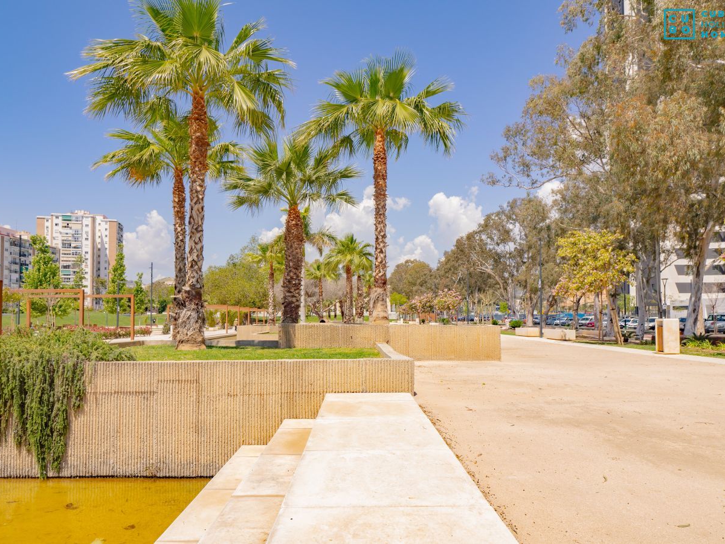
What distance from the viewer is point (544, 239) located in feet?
133

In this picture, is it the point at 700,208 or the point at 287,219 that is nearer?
the point at 287,219

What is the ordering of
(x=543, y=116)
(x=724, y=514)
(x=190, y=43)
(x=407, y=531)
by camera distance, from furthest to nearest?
(x=543, y=116) → (x=190, y=43) → (x=724, y=514) → (x=407, y=531)

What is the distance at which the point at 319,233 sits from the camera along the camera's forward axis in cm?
3416

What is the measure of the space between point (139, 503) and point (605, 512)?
4800 mm

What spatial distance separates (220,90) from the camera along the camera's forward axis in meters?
12.3

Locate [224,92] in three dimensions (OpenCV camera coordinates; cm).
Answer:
(-335, -436, 1214)

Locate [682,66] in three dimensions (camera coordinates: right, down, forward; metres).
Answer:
(12.27, -7.87, 19.42)

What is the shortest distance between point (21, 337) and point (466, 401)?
6783mm

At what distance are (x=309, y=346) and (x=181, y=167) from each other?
7645mm

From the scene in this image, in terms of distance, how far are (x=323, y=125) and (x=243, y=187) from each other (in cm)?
514

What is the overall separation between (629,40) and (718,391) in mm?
17896

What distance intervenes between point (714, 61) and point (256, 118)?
57.6 ft

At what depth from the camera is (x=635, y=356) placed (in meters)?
17.0

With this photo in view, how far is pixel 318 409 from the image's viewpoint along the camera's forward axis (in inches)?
257

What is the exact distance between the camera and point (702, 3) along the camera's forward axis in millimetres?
17318

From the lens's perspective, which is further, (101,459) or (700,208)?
(700,208)

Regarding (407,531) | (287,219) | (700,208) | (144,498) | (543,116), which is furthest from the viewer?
(543,116)

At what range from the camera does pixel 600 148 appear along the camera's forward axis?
90.6ft

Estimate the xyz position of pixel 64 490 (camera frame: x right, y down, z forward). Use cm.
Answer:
(-363, 266, 608)

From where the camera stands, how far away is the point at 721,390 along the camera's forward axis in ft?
30.6

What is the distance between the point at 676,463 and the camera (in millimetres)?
4866

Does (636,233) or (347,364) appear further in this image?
(636,233)
